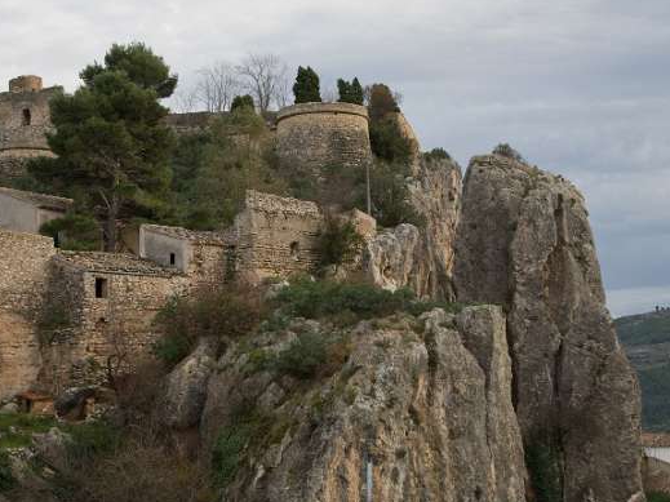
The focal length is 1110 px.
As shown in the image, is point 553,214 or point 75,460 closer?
point 75,460

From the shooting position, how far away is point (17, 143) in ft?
143

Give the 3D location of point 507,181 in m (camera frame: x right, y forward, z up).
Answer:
(5.10, 32.94, 2.06)

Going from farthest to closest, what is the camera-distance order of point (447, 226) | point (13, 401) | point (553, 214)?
point (447, 226)
point (553, 214)
point (13, 401)

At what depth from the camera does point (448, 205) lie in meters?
47.3

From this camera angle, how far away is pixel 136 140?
33.2 meters

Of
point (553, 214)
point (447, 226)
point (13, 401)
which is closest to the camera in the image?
point (13, 401)

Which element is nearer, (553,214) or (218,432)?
(218,432)

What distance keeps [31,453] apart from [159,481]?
3.60 m

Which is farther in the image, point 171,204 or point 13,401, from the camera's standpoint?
point 171,204

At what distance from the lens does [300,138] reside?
1731 inches

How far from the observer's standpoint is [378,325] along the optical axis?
2217 centimetres

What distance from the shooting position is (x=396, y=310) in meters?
23.7

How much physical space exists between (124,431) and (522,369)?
11631mm

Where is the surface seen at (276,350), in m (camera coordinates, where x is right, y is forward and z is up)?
(-1.18, 22.65, -2.02)

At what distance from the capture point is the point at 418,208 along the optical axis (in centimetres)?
4136

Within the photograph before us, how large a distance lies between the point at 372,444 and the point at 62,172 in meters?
17.6

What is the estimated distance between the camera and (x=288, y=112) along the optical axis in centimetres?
4474

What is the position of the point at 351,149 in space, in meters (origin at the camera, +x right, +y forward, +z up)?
(0.66, 43.83, 4.01)

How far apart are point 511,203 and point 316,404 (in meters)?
14.3

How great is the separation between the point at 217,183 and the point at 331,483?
20454 mm

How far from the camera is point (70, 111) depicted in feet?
109

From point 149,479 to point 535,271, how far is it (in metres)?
14.6
